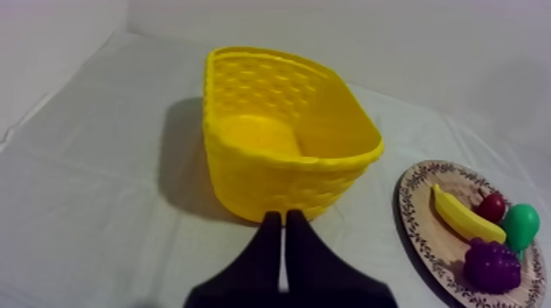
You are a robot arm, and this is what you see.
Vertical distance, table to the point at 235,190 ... 5 centimeters
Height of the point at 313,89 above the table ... 7 centimeters
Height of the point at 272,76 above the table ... 7 centimeters
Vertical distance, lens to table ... 28 centimeters
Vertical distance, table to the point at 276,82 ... 6 centimeters
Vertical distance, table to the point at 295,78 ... 8 centimeters
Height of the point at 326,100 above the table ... 8 centimeters
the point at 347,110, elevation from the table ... 9 centimeters
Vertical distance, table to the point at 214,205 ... 0 centimeters
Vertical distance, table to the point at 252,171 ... 9 centimeters
